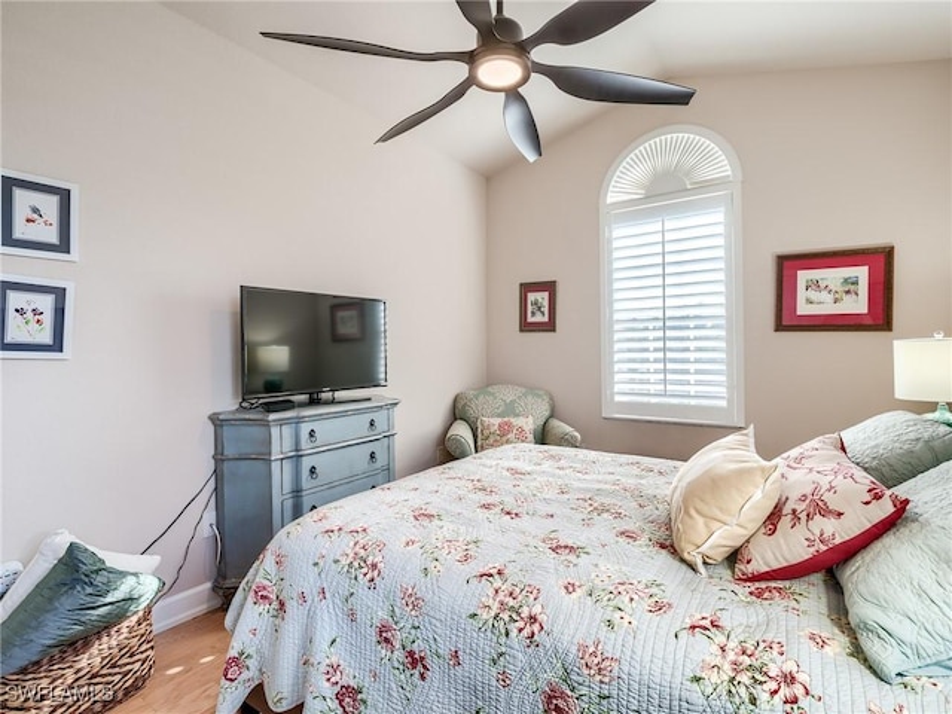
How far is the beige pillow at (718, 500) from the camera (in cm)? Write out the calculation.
Opposite edges: (673, 546), (776, 462)
Real size ~ 34.5 cm
Apparent size = sqrt((776 - 673)**2 + (546 - 462)**2) = 133 px
Focal length ~ 490 px
Depth = focal length * real size / apparent size = 490 * 34.5 / 133 = 127.1 cm
